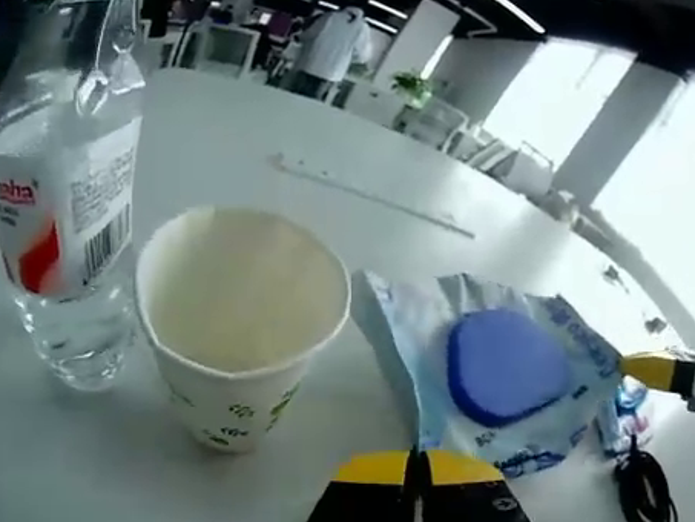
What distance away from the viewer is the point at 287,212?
299 millimetres

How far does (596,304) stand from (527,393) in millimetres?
506

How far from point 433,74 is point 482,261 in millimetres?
5885

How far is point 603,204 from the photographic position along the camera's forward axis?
2064 millimetres

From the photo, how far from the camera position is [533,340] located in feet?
0.700

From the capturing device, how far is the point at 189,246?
0.348 feet

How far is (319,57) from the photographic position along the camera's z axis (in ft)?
7.217

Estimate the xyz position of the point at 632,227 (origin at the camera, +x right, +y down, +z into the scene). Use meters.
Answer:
(2.120, -0.359, 1.772)

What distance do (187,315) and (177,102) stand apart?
51.7cm

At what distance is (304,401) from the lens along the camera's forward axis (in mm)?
155

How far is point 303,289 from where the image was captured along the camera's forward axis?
121 mm

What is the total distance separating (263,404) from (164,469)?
0.070m

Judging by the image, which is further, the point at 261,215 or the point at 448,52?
the point at 448,52

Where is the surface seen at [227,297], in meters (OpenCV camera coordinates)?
(-0.051, 0.013, 0.130)

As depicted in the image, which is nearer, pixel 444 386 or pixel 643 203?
pixel 444 386

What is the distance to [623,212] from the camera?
187.1 centimetres

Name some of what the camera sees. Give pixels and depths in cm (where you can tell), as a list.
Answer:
- black cable (645, 495)
- clear water bottle (62, 165)
- white paper cup (241, 318): 13.6 cm

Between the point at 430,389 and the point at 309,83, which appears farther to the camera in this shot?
the point at 309,83
